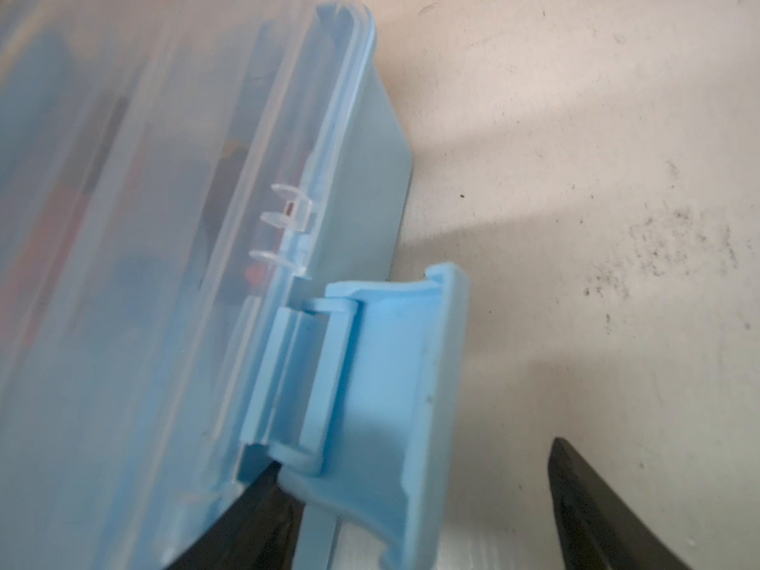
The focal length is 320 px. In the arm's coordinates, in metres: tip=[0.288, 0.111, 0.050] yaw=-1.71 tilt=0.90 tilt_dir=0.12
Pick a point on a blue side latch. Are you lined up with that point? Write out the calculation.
Blue side latch: at (350, 416)
Going straight down, the gripper lands at: (445, 453)
Error right in the picture ≈ -0.011 m
Error up in the picture ≈ 0.012 m
Picture right, in the arm's axes = (cos(yaw), sin(yaw)) = (cos(-1.71), sin(-1.71)) = (-0.139, -0.990)
Picture up, in the arm's axes = (-sin(yaw), cos(yaw)) = (0.990, -0.139)
Move = error right × picture right + error up × picture up = -0.011 × (-0.139, -0.990) + 0.012 × (0.990, -0.139) = (0.013, 0.009) m
Goal = tip + move = (0.288, 0.111) + (0.013, 0.009) = (0.301, 0.120) m
Distance to move = √(0.013² + 0.009²) = 0.016 m
Lined up (within 0.02 m)? 0.016 < 0.02, so yes
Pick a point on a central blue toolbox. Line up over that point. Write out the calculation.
Central blue toolbox: at (188, 335)
Going straight down, the gripper lands at: (445, 453)
Error right in the picture ≈ -0.047 m
Error up in the picture ≈ 0.029 m
Picture right, in the arm's axes = (cos(yaw), sin(yaw)) = (cos(-1.71), sin(-1.71)) = (-0.139, -0.990)
Picture up, in the arm's axes = (-sin(yaw), cos(yaw)) = (0.990, -0.139)
Move = error right × picture right + error up × picture up = -0.047 × (-0.139, -0.990) + 0.029 × (0.990, -0.139) = (0.035, 0.042) m
Goal = tip + move = (0.288, 0.111) + (0.035, 0.042) = (0.323, 0.153) m
Distance to move = √(0.035² + 0.042²) = 0.055 m
Lined up before the move (within 0.02 m)? 0.055 ≥ 0.02, so no
